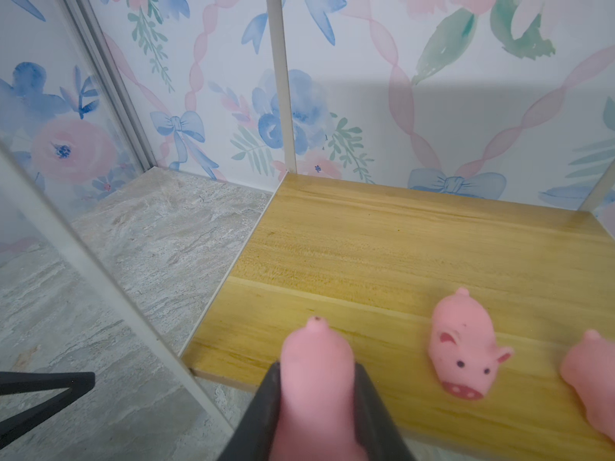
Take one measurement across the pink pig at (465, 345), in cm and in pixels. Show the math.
Physical size: about 3.5 cm
Opposite edges: (435, 367), (492, 327)
Apparent size = sqrt((492 - 435)^2 + (367 - 327)^2) = 70 px
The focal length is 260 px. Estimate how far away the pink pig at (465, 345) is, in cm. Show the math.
Distance from the camera = focal length * physical size / apparent size = 260 * 3.5 / 70 = 13.0 cm
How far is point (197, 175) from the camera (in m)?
0.62
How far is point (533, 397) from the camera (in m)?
0.13
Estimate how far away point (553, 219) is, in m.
0.23
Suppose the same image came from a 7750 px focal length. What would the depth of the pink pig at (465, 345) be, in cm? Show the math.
Distance from the camera = focal length * physical size / apparent size = 7750 * 3.5 / 70 = 387.5 cm
